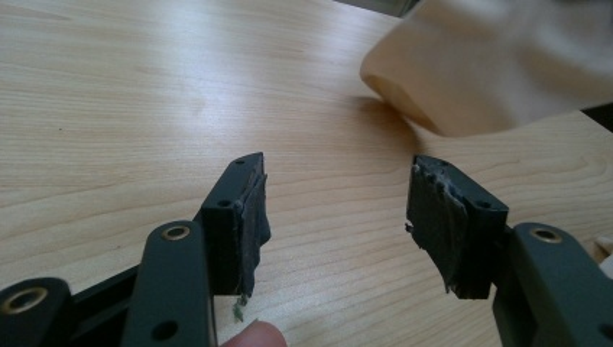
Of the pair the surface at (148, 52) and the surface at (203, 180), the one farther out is the surface at (148, 52).
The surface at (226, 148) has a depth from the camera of 168 mm.
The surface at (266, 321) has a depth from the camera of 112 mm.
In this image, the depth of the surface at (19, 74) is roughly 154 mm.
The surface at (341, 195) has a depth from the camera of 172 mm.
